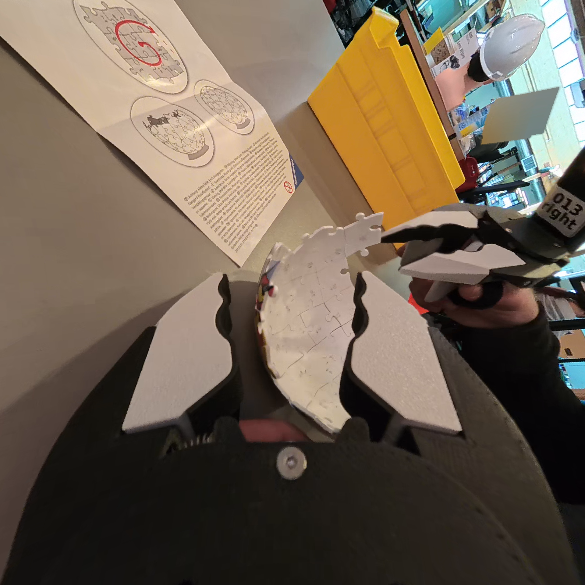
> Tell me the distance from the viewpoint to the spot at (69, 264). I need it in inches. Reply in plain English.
The distance from the camera to the spot at (69, 264) is 4.2 in.
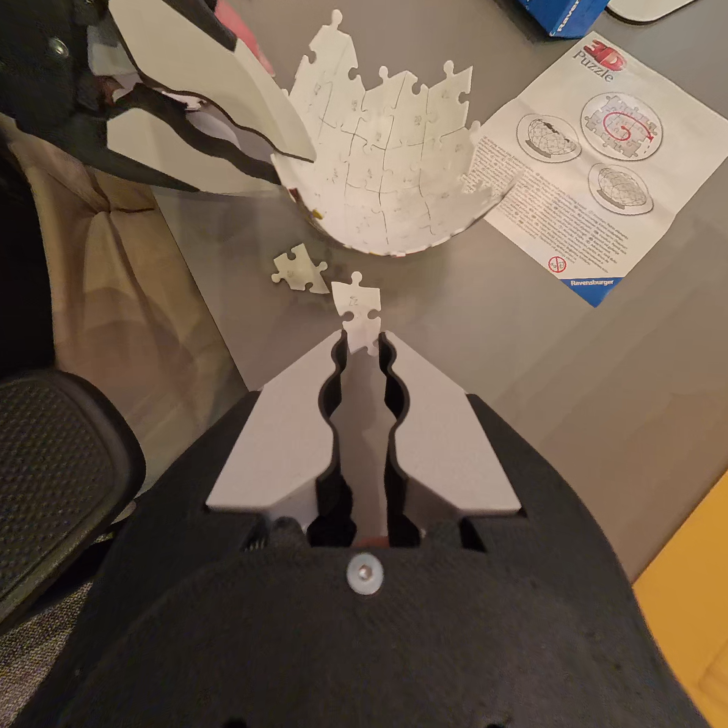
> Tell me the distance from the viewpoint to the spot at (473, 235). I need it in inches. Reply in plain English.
The distance from the camera to the spot at (473, 235) is 8.4 in.
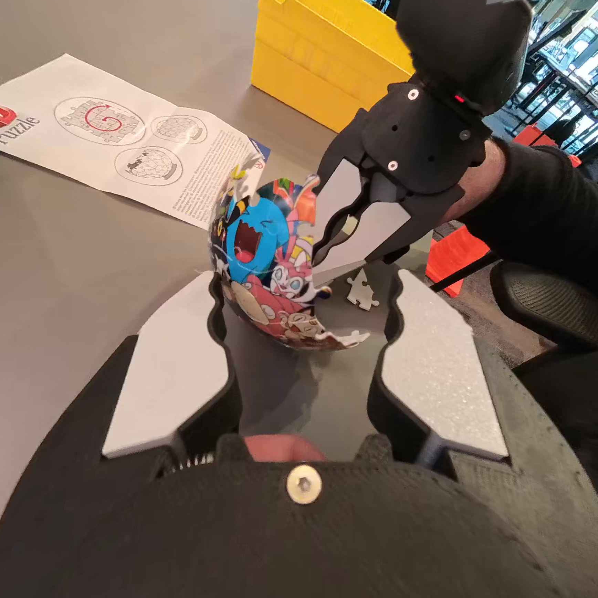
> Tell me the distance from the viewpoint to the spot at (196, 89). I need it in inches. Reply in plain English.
The distance from the camera to the spot at (196, 89) is 12.5 in.
